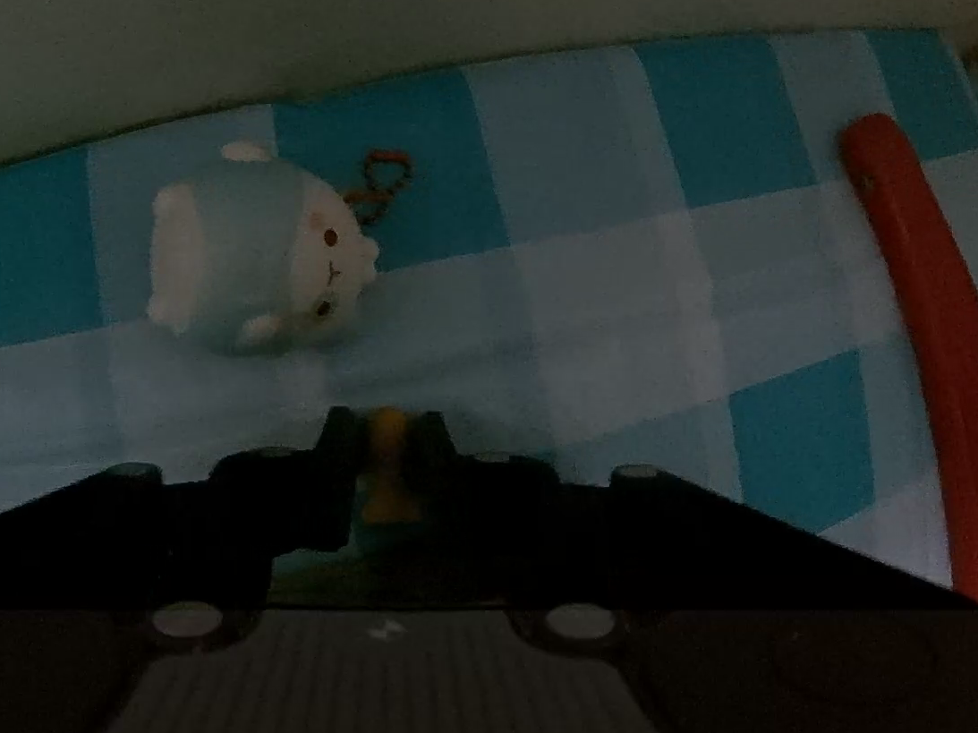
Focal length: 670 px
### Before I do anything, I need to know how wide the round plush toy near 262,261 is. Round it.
2 in

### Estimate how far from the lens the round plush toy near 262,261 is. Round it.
5 in

